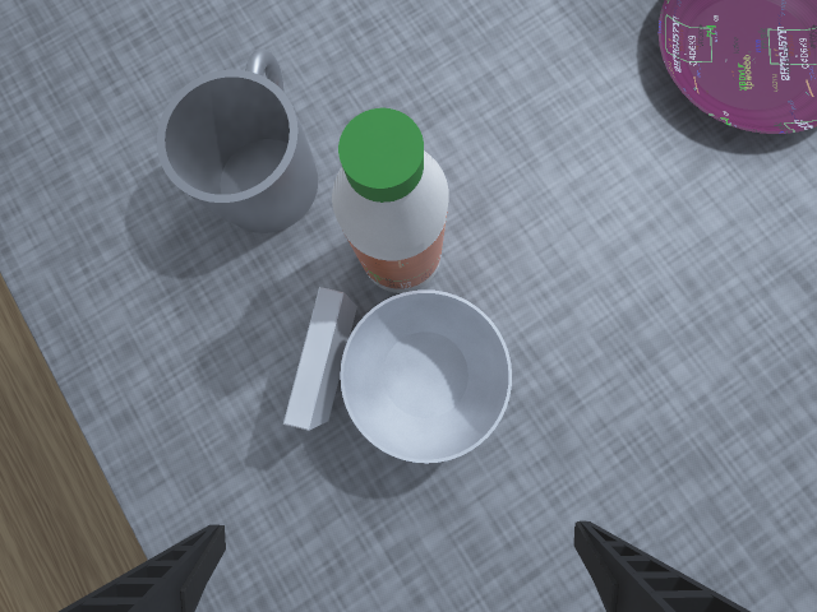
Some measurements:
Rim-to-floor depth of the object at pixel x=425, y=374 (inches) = 1.8in
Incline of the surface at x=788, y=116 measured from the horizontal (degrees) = 28 deg
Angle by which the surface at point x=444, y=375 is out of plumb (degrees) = 90 deg
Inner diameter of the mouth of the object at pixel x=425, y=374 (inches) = 3.4in
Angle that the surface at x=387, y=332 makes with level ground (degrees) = 58 deg
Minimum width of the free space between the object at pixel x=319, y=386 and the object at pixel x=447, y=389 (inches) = 0.3in
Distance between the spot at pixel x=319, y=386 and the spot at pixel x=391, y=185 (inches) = 4.9in
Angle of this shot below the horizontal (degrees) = 81 deg
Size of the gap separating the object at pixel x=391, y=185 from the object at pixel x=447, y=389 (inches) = 0.3in
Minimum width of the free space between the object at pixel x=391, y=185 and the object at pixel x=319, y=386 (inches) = 0.7in
